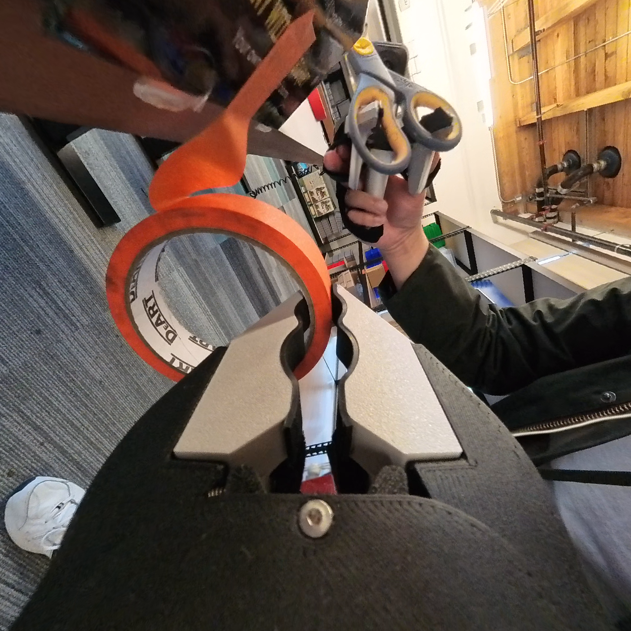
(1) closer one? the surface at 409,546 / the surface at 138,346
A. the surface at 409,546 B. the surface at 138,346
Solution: A.
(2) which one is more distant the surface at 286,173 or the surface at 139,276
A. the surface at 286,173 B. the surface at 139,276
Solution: A.
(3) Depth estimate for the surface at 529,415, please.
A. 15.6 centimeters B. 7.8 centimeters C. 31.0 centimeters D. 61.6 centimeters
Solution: C.
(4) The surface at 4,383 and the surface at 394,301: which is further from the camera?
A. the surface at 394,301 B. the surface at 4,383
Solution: B.
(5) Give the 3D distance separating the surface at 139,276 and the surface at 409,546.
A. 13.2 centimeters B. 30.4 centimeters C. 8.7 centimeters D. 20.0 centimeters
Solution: A.
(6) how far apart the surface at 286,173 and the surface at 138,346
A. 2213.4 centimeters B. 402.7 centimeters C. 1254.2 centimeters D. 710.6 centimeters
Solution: B.
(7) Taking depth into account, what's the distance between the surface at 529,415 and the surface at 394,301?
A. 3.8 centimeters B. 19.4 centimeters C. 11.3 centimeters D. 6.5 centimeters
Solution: B.
